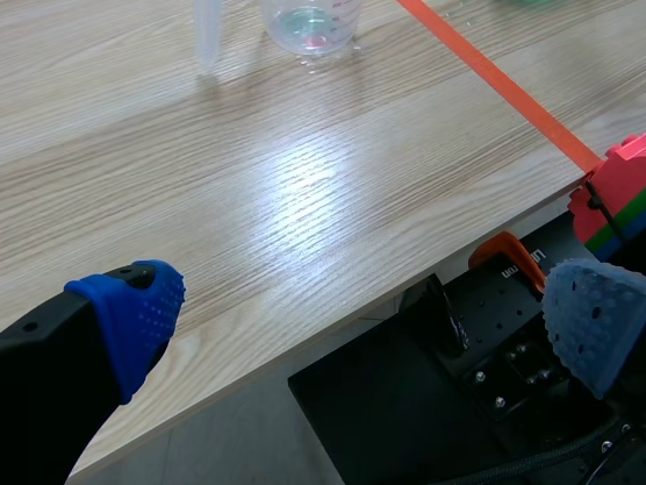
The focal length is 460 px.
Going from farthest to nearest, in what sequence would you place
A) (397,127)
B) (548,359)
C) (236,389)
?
(548,359), (397,127), (236,389)

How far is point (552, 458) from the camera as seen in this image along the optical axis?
37.4cm

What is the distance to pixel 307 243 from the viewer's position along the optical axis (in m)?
0.278

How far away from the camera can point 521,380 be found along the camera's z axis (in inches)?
17.29

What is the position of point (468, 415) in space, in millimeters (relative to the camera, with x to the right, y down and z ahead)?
(146, 173, 447)

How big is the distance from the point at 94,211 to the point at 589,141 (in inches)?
13.52

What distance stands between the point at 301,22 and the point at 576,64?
8.94 inches

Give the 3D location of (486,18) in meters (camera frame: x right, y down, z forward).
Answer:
(0.141, -0.194, 0.399)

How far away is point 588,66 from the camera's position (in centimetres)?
37.4

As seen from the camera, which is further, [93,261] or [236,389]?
[93,261]

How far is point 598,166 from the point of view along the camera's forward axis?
306 mm

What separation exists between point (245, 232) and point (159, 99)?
0.130 metres

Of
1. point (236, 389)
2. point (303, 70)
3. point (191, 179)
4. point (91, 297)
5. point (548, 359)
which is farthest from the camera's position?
point (548, 359)

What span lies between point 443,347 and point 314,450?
1.700 feet

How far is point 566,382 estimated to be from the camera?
17.24 inches

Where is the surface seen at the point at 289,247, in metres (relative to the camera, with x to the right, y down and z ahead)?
(-0.020, 0.003, 0.276)

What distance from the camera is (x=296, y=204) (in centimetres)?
29.2

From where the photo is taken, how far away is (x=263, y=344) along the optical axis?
0.245 metres

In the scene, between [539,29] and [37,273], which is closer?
[37,273]

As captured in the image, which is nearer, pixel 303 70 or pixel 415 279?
pixel 415 279

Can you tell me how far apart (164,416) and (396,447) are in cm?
28.6

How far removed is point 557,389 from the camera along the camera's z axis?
44.5 cm

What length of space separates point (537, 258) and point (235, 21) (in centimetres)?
40.2
